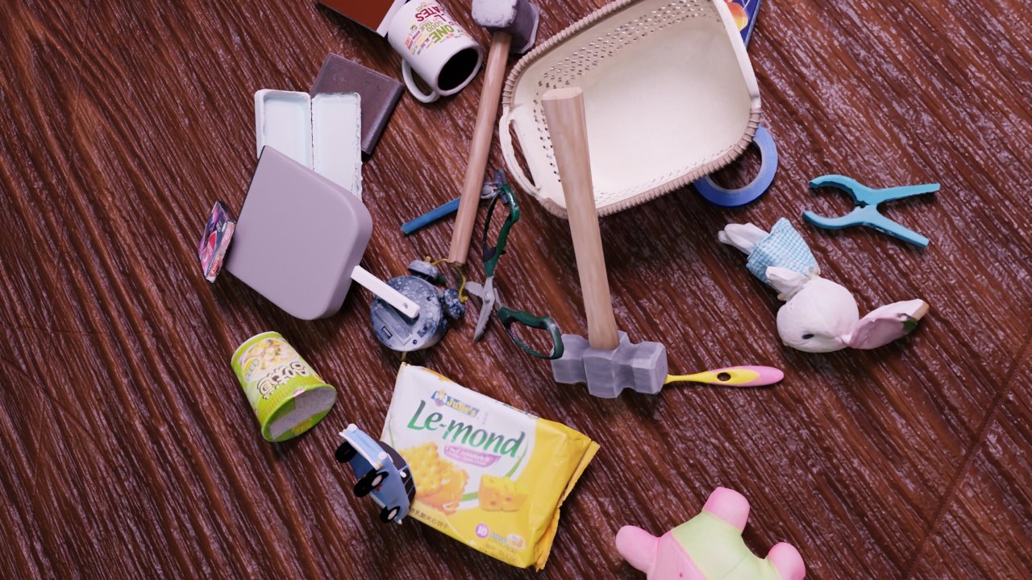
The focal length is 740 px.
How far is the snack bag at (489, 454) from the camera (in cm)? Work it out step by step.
Endpoints: (383, 425), (563, 503)
Actual span ≈ 21.9 cm
Apparent span = √((563 − 383)² + (503 − 425)²) = 196 px
Depth = focal length × actual span ÷ apparent span = 740 × 21.9 ÷ 196 = 82.7 cm
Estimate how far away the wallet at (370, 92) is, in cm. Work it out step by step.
Endpoints: (313, 83), (388, 121)
Actual span ≈ 10.6 cm
Apparent span = √((388 − 313)² + (121 − 83)²) = 84 px
Depth = focal length × actual span ÷ apparent span = 740 × 10.6 ÷ 84 = 93.4 cm
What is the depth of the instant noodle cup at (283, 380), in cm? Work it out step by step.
Endpoints: (262, 333), (306, 430)
Actual span ≈ 13.1 cm
Apparent span = √((306 − 262)² + (430 − 333)²) = 107 px
Depth = focal length × actual span ÷ apparent span = 740 × 13.1 ÷ 107 = 90.6 cm
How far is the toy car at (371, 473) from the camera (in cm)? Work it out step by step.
Endpoints: (340, 434), (411, 503)
Actual span ≈ 10.1 cm
Apparent span = √((411 − 340)² + (503 − 434)²) = 99 px
Depth = focal length × actual span ÷ apparent span = 740 × 10.1 ÷ 99 = 75.5 cm
